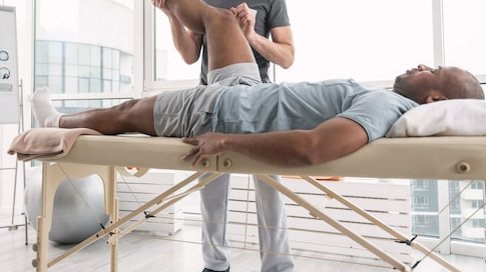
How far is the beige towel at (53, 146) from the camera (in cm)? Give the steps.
Edges: (12, 141), (100, 134)
Physical size ~ 25.2 cm
Apparent size = sqrt((100 - 12)**2 + (141 - 134)**2) = 88 px
Focal length ~ 450 px
Distance from the camera = focal length * physical size / apparent size = 450 * 25.2 / 88 = 128.9 cm
